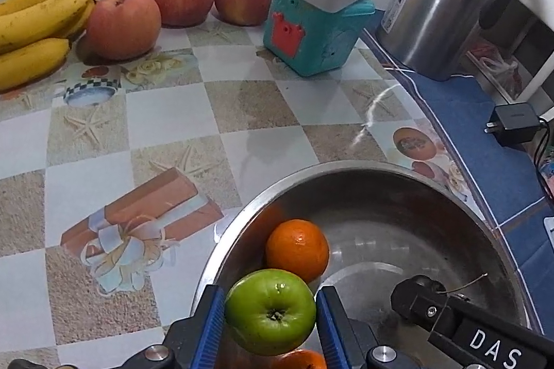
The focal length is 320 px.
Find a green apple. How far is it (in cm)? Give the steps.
Location: (270, 306)
Opposite edges: (231, 330), (312, 293)
Span in the image = √((312 - 231)² + (330 - 293)²) = 89 px
True span ≈ 3.2 cm
Depth = focal length · true span / span in the image = 320 · 3.2 / 89 = 11.5 cm
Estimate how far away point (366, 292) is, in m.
0.193
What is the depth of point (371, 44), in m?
0.354
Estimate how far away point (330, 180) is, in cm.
19.2
